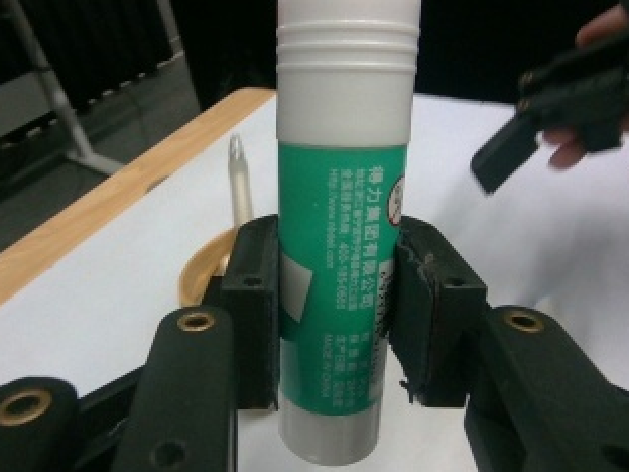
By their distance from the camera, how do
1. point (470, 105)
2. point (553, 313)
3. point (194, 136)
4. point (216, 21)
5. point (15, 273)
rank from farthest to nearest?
point (216, 21)
point (194, 136)
point (470, 105)
point (15, 273)
point (553, 313)

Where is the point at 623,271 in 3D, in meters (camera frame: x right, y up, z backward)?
(0.211, -0.024, -0.308)

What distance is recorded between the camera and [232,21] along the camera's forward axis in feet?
4.310

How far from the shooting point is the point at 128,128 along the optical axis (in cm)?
194.4

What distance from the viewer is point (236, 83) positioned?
1.486 metres

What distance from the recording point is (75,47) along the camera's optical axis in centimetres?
200.7

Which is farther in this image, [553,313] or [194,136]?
[194,136]

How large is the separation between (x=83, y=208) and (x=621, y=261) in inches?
19.21

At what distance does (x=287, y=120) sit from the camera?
0.085 m

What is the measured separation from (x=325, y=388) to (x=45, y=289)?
33.5 cm

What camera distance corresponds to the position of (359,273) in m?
0.089

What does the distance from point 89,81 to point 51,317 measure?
2.181 m

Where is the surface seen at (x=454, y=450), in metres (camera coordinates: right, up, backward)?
(0.072, -0.111, -0.229)

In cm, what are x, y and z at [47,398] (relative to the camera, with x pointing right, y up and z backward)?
(-3.6, -2.2, -5.6)

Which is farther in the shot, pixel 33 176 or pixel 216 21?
pixel 33 176

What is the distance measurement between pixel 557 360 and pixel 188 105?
2173 millimetres

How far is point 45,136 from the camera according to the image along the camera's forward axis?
197.4 cm

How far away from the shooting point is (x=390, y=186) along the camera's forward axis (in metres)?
0.087

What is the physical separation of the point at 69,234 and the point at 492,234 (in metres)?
0.393

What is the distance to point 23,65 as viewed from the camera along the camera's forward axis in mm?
1491

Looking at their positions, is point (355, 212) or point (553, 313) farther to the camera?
point (553, 313)

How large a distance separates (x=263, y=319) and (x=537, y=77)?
0.241m

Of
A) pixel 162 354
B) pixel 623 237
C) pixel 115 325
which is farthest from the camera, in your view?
pixel 623 237
